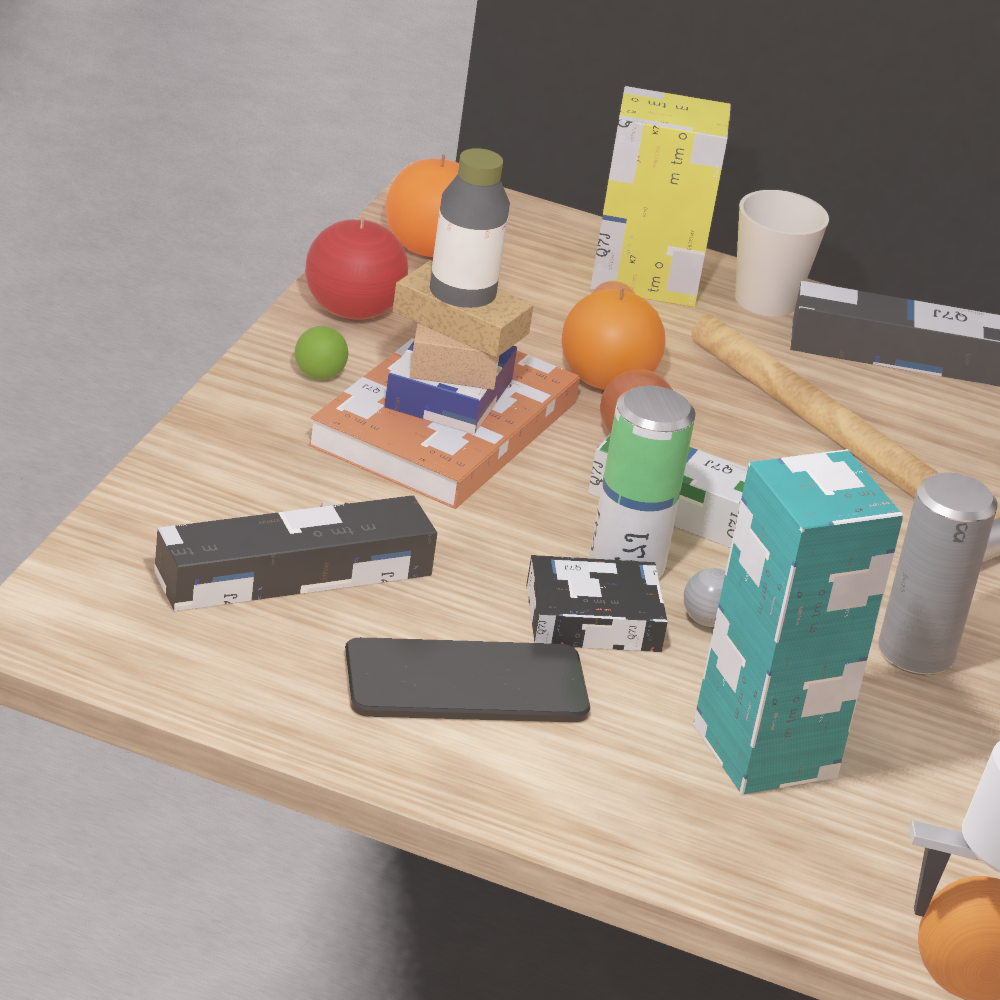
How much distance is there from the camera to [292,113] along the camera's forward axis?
158.95 inches

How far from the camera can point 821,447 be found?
7.066 feet

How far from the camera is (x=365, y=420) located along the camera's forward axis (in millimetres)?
2060

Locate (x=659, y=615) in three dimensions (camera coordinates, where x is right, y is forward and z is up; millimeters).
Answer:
(105, 1907, -76)

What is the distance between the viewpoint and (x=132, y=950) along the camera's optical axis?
263.6cm

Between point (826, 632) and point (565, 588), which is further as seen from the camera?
point (565, 588)

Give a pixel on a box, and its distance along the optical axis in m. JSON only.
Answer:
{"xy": [294, 552], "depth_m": 1.897}

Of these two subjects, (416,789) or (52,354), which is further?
(52,354)

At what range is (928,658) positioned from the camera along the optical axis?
1.92 m

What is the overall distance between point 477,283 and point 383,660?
311 mm

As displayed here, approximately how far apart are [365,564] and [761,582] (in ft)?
1.00

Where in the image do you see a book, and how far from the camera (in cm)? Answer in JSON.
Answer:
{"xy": [436, 446], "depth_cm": 204.4}

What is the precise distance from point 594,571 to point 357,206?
1.97m

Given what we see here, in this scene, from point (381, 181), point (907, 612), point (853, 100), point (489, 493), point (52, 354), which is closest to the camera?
point (907, 612)

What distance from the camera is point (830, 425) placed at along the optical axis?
7.054 feet

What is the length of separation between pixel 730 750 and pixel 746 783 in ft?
0.08

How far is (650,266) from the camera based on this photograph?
7.497 ft

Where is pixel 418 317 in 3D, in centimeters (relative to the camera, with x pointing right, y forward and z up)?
(-5.8, 205.7, 13.0)

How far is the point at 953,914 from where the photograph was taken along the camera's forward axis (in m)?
1.52
